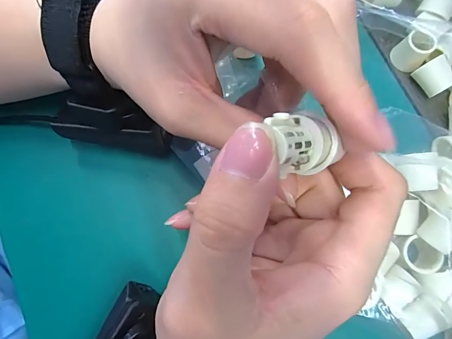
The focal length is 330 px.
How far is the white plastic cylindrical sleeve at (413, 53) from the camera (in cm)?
24.3
